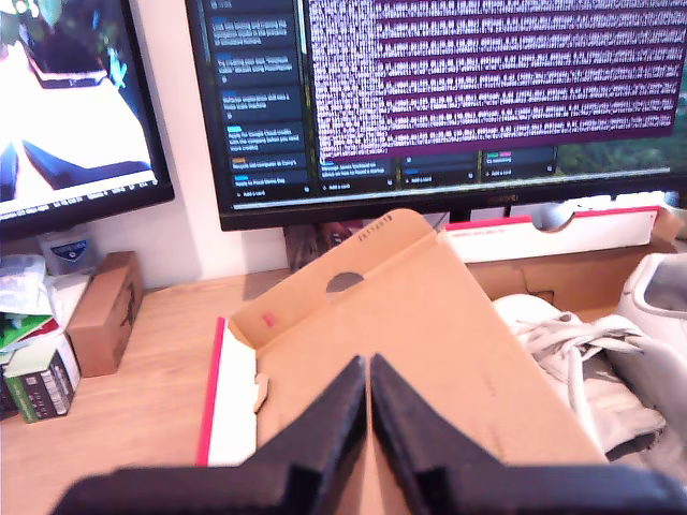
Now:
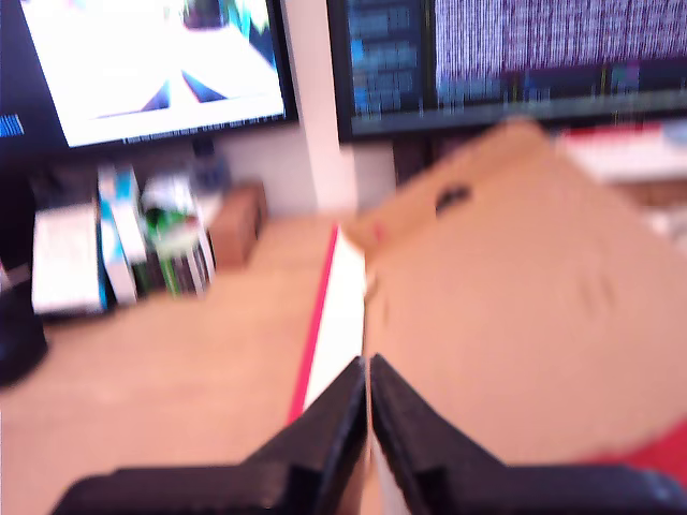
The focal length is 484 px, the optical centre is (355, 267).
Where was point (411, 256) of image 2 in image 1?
[304, 355]
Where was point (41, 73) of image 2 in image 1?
out of view
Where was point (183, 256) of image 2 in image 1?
[36, 372]
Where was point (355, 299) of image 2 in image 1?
[245, 415]
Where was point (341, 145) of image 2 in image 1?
[223, 225]
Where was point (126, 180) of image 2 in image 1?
out of view
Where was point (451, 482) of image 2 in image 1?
on the gripper
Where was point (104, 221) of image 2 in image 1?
out of view
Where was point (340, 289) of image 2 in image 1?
[227, 406]
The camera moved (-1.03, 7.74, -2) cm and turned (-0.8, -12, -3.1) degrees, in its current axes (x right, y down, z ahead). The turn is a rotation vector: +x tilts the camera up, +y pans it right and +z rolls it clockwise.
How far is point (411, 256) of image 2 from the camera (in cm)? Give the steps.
Same point in image 1: (304, 355)
Lens distortion: small
Without the rotation = (304, 355) rotated by (0.8, 12, 3.1) degrees = (401, 348)
Shift in y = 348 − 256 = 92 px
Pixels from centre = 348 − 267 = 81 px
Depth = (focal length × move down − pixels from centre × move ahead) ÷ shift = (484 × 7.74 − 81 × (-2)) ÷ 92 = (3746.16 − (-162)) ÷ 92 = 3908.16 ÷ 92 = 42.5 cm
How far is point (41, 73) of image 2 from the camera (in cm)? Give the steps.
Same point in image 1: out of view, so can't triangulate
Depth ≈ 44.7 cm
